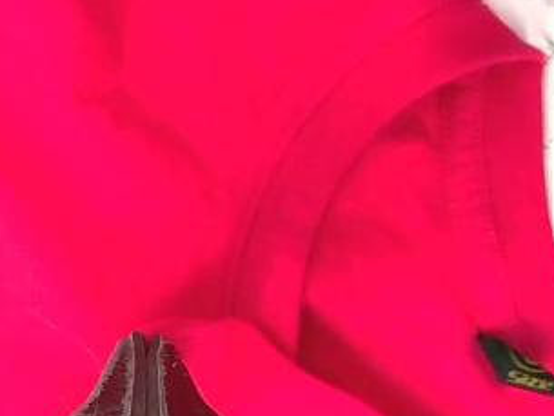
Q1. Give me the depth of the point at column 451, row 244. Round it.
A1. 19 cm

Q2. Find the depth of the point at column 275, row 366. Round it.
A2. 20 cm

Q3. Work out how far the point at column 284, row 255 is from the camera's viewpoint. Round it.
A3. 20 cm

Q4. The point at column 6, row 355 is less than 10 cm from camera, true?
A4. nope

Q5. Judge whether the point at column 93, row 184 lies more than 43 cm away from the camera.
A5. nope

